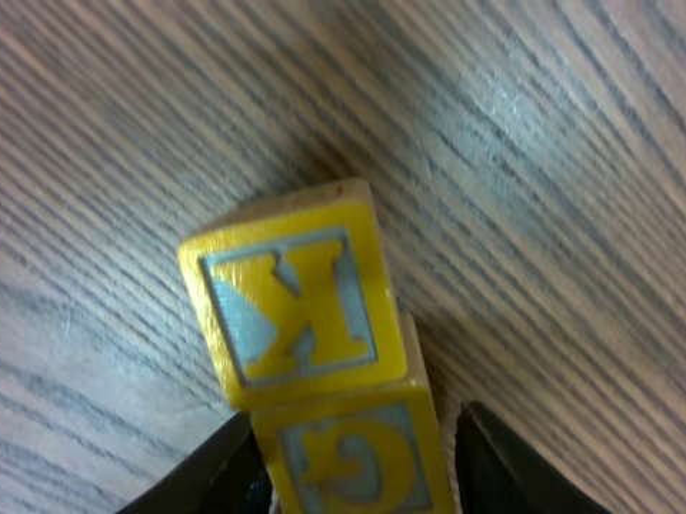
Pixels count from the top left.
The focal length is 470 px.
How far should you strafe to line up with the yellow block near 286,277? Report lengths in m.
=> Left 0.011 metres.
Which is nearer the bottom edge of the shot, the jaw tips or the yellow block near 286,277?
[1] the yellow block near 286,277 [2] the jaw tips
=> [2] the jaw tips
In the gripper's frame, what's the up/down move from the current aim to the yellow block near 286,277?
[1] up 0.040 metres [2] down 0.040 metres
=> [1] up 0.040 metres
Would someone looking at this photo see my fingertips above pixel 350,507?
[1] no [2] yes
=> [2] yes
